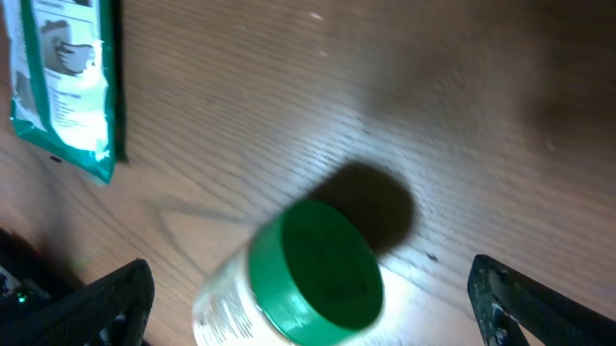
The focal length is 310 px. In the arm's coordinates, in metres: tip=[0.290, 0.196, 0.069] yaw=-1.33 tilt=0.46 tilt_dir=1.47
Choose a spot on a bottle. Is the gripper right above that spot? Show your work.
Bottle: at (292, 293)
Spot straight below the gripper: (370, 199)
Offset right in the image: about -0.014 m
Offset up in the image: about -0.020 m
Image right, in the arm's axes = (cos(yaw), sin(yaw)) = (cos(-1.33), sin(-1.33)) = (0.238, -0.971)
Image up, in the arm's axes = (-sin(yaw), cos(yaw)) = (0.971, 0.238)
Move = offset right * image right + offset up * image up = -0.014 * (0.238, -0.971) + (-0.020) * (0.971, 0.238) = (-0.023, 0.009) m
New position = tip + move = (0.290, 0.196) + (-0.023, 0.009) = (0.267, 0.205) m
Distance to move = sqrt((-0.023)^2 + 0.009^2) = 0.025 m
Lined up (within 0.02 m)? 0.025 >= 0.02, so no
